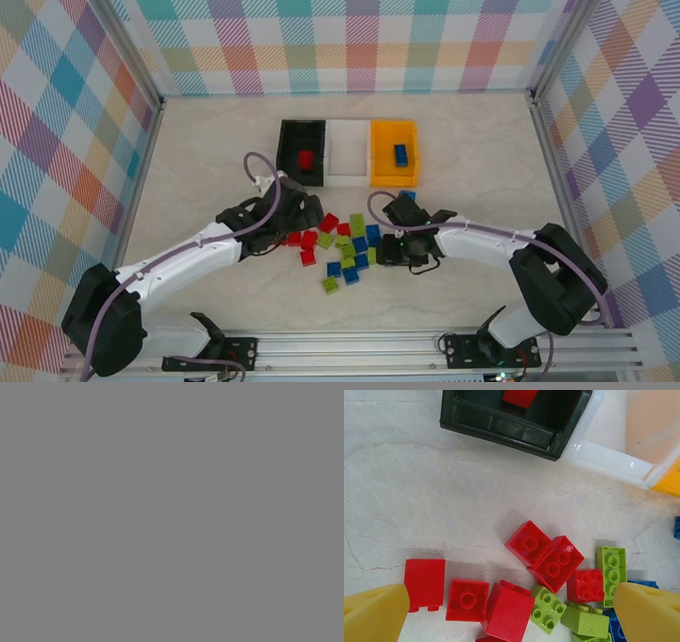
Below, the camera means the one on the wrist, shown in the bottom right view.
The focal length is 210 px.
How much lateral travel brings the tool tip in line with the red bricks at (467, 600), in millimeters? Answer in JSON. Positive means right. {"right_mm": -35}
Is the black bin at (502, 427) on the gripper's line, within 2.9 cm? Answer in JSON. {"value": false}
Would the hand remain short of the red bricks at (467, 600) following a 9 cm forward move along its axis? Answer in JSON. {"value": false}
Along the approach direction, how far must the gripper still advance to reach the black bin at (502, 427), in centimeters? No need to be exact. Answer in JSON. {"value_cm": 14}
